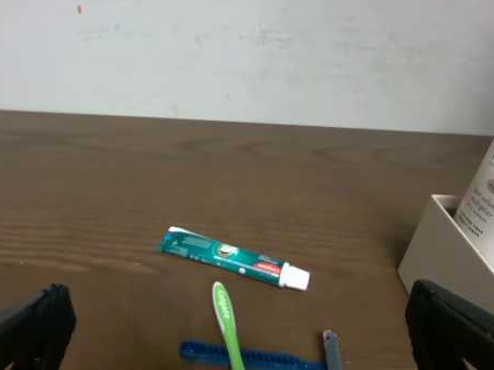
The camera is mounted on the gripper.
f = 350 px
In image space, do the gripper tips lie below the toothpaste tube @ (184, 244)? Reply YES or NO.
YES.
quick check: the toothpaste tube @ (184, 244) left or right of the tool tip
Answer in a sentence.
Pretty sure it's left.
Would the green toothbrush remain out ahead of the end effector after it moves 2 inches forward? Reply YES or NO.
YES
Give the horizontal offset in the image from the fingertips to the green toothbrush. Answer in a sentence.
It's 0.3 inches left.
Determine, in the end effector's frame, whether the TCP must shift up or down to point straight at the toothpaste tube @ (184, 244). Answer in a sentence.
It's down.
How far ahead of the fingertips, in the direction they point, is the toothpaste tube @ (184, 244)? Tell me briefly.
Approximately 7.9 inches.
